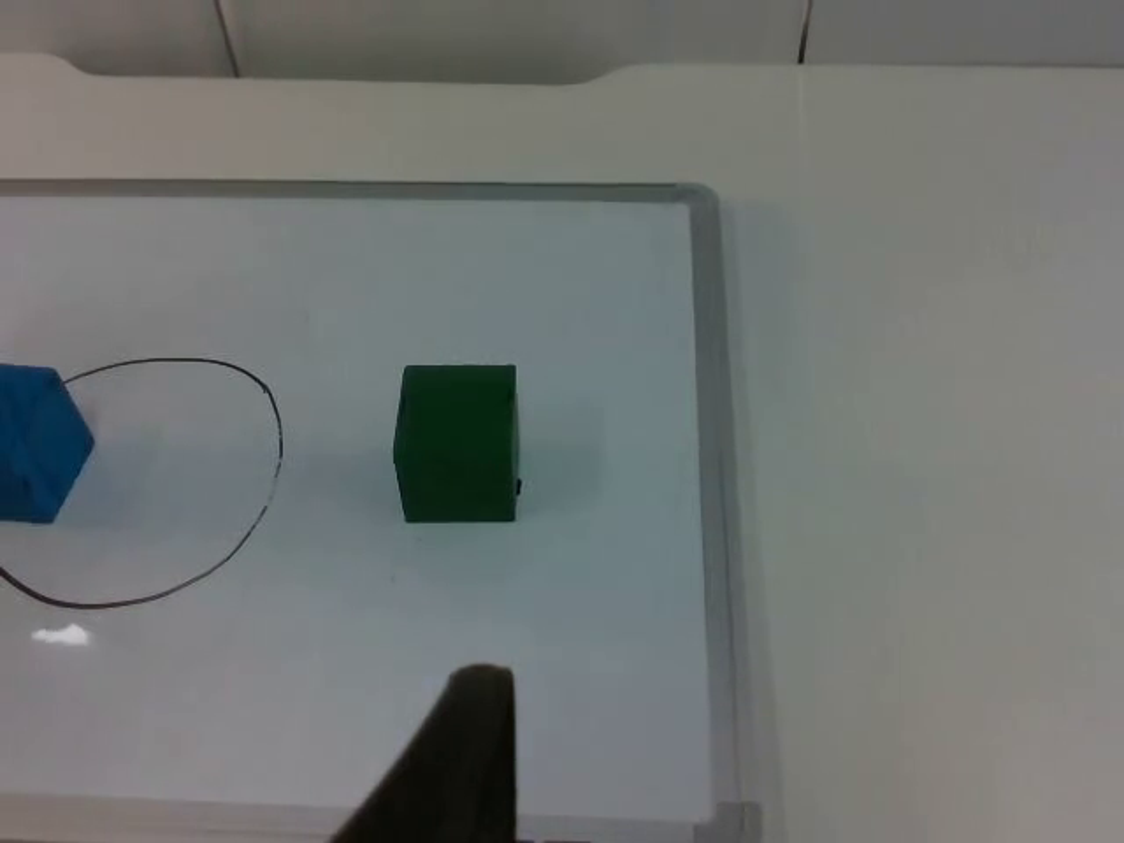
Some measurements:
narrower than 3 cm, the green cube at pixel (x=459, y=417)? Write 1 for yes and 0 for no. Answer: 0
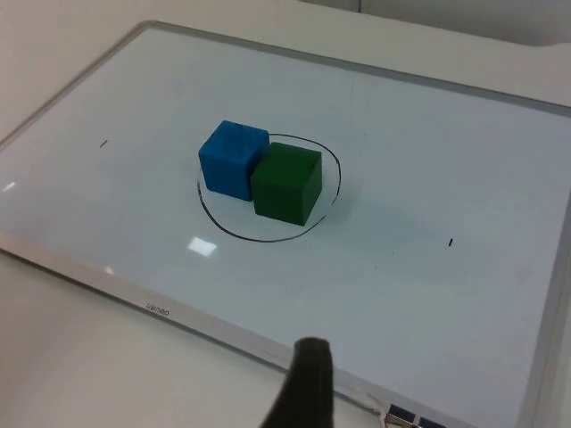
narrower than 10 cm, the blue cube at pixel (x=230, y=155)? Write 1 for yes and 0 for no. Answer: 1
